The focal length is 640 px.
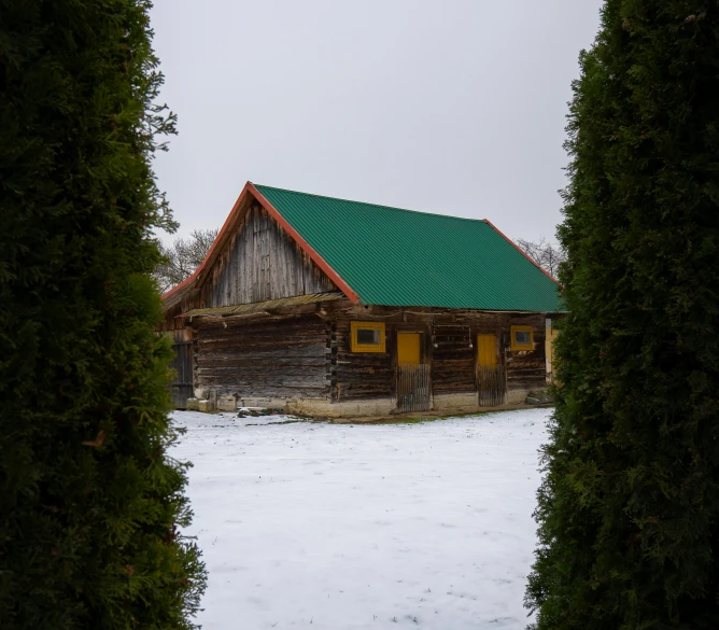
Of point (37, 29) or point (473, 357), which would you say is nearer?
point (37, 29)

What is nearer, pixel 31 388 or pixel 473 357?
pixel 31 388

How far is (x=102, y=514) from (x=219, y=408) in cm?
2021

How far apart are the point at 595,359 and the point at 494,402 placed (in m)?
19.1

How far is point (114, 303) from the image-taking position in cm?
263

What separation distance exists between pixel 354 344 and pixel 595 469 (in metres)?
15.2

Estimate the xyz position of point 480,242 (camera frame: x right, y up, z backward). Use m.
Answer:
(4.99, 2.97, -26.37)

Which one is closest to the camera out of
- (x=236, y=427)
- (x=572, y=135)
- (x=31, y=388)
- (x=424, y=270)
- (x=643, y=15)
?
(x=31, y=388)

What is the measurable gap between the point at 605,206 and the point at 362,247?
17221 mm

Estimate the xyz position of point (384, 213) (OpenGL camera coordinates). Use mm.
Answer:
(955, 3822, -24155)

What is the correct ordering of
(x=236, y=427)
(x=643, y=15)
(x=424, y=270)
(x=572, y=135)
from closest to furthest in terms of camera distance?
(x=643, y=15) → (x=572, y=135) → (x=236, y=427) → (x=424, y=270)

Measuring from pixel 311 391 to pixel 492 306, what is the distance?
6.72 meters

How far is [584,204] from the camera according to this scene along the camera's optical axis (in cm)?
367

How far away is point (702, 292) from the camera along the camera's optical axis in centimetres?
303

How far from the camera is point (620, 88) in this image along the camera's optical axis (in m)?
3.53

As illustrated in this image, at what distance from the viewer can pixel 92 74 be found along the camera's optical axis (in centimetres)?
264

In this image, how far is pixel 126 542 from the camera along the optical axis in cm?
261

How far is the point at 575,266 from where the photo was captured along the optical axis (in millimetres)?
4031

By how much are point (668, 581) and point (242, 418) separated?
1697 centimetres

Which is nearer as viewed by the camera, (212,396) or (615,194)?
(615,194)

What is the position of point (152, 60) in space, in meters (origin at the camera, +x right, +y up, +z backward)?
(-0.96, 1.18, -2.97)

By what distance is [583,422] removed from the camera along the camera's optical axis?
3.56 meters

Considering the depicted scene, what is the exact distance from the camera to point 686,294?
3.03 m
